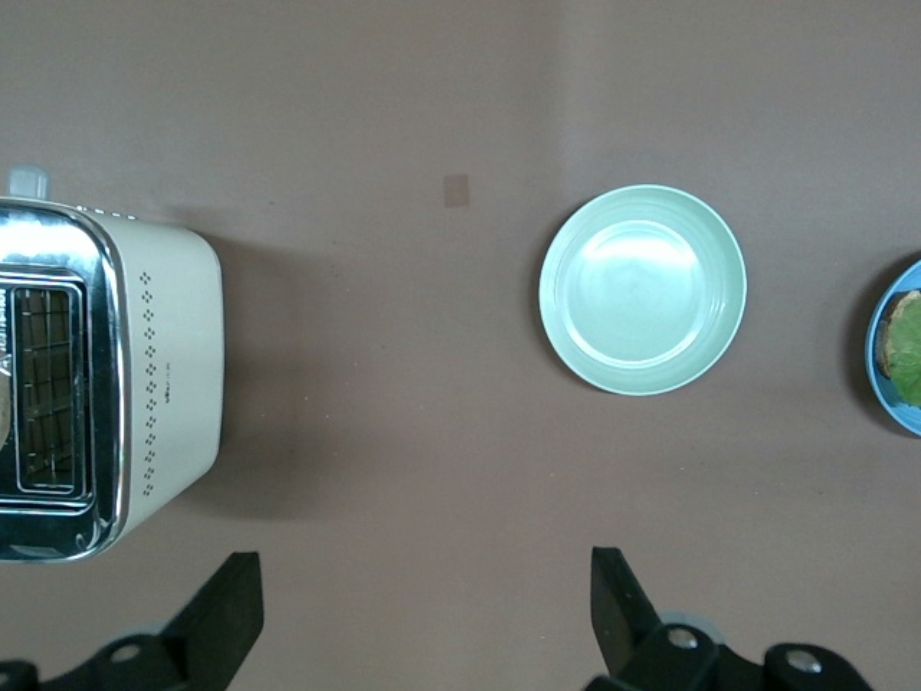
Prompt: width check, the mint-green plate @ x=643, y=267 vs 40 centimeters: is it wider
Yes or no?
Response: No

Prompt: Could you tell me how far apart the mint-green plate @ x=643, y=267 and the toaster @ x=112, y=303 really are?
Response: ~44.4 centimeters

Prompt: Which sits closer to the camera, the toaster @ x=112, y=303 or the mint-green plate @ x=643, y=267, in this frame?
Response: The toaster

